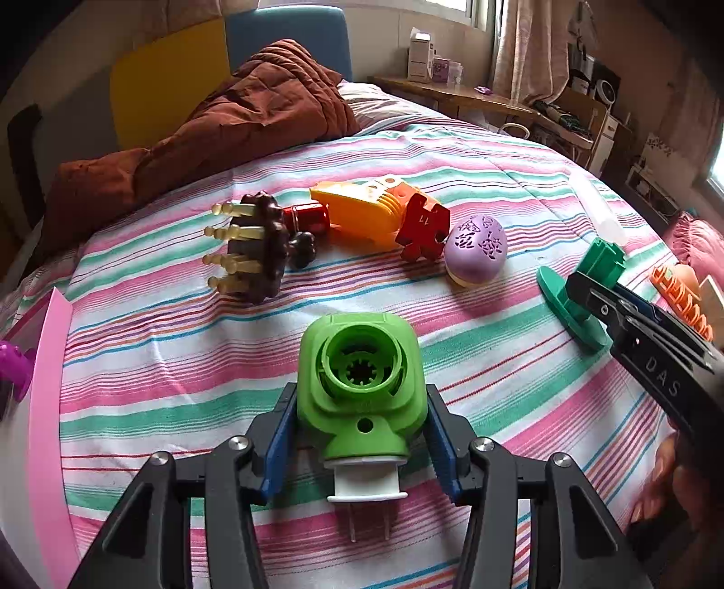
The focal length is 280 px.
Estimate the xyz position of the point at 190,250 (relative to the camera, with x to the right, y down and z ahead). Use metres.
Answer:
(-0.136, -0.053, 0.189)

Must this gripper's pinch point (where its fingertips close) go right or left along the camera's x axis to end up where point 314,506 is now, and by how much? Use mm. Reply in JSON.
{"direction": "left", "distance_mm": 18}

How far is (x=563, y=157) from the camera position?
1.298 ft

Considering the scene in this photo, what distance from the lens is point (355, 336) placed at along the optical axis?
0.104m

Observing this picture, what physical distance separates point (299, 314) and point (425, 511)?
0.119 m

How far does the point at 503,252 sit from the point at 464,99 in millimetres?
779

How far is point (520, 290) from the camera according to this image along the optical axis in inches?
6.71

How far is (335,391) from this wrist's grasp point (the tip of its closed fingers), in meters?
0.041

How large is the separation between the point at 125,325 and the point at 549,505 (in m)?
0.241

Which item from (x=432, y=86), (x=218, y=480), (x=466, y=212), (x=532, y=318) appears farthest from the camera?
(x=432, y=86)

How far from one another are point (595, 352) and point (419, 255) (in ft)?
0.468

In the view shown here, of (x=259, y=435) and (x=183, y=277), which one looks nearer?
(x=259, y=435)

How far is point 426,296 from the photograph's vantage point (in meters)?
0.167

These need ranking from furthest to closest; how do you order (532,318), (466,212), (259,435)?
(466,212) → (532,318) → (259,435)

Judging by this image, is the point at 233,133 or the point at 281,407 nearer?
the point at 281,407

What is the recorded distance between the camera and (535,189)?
27.2cm

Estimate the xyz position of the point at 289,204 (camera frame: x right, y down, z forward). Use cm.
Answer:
(-6.1, -9.9, 22.4)

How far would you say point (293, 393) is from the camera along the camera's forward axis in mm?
110

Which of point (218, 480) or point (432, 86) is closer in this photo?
point (218, 480)

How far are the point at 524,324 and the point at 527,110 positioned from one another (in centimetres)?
109.4

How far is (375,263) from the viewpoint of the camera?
184 mm

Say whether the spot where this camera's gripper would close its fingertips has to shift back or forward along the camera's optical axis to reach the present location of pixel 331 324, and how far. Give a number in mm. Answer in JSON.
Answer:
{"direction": "back", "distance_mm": 21}

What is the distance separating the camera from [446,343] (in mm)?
146

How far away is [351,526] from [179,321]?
5.90 inches

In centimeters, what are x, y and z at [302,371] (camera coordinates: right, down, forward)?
(-2.2, 2.1, 10.4)

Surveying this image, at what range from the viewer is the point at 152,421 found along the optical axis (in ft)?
0.358

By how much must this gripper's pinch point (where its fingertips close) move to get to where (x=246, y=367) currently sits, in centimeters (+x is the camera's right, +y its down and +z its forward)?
(-5.8, -0.9, 0.2)
